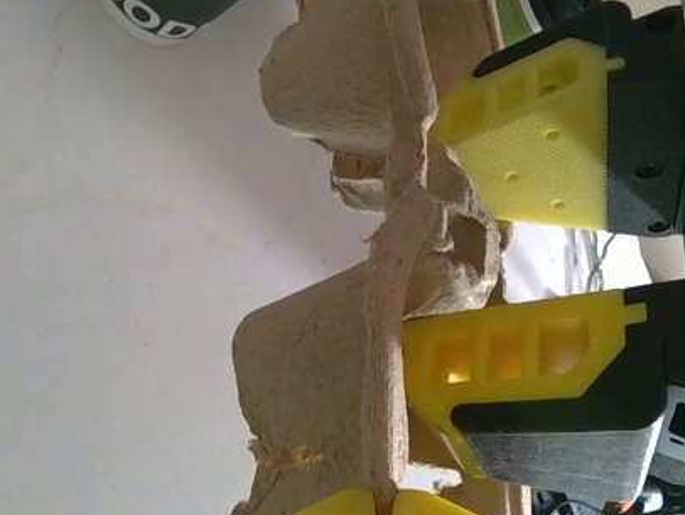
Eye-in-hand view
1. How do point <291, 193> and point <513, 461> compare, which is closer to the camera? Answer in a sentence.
Of point <291, 193> and point <513, 461>, the one in front from the camera's view is point <513, 461>.
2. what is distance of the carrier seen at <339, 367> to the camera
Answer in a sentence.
Looking through the camera, the carrier seen at <339, 367> is about 11.6 cm away.
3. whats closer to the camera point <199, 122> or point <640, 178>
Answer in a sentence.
Point <199, 122> and point <640, 178> differ in depth, and the closer of them is point <640, 178>.
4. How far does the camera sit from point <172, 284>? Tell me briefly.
The camera sees point <172, 284> at a depth of 35.4 cm.
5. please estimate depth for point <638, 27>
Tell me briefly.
The distance from the camera to point <638, 27> is 14.6 cm.
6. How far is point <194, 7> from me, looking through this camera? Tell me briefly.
The depth at point <194, 7> is 35.1 cm.
